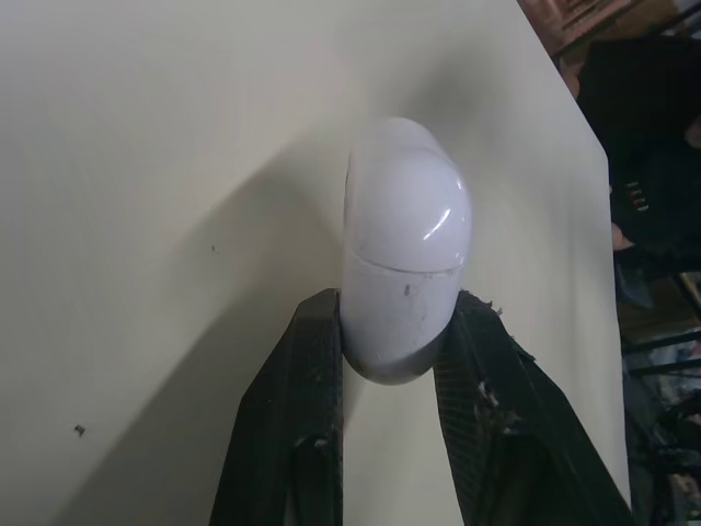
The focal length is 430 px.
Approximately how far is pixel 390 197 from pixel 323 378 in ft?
0.095

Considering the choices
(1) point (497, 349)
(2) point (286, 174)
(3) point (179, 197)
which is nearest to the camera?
(1) point (497, 349)

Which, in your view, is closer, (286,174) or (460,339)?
(460,339)

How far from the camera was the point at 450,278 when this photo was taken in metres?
0.069

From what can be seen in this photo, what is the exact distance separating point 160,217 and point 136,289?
0.055 feet

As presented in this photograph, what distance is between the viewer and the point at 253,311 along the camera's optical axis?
0.313 feet

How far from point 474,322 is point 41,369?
2.78 inches

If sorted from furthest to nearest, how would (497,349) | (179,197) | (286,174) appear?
1. (286,174)
2. (179,197)
3. (497,349)

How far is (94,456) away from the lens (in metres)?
0.070

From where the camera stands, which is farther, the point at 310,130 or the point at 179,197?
the point at 310,130

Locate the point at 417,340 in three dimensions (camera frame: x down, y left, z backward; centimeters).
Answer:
(1.3, -1.1, -7.2)

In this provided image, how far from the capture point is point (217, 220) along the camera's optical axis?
9.8cm

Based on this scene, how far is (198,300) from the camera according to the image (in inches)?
3.48

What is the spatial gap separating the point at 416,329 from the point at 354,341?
12 millimetres

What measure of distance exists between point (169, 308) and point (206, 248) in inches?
0.63

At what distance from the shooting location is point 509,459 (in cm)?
5.9

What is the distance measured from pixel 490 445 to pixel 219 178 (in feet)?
0.267

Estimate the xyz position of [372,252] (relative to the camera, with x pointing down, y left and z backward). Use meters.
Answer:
(-0.002, -0.003, -0.067)

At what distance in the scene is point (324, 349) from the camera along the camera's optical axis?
0.069m

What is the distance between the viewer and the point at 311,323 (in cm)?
7.3

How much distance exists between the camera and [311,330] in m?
0.072

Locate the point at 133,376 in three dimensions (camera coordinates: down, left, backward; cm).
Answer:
(2.0, 3.9, -7.7)
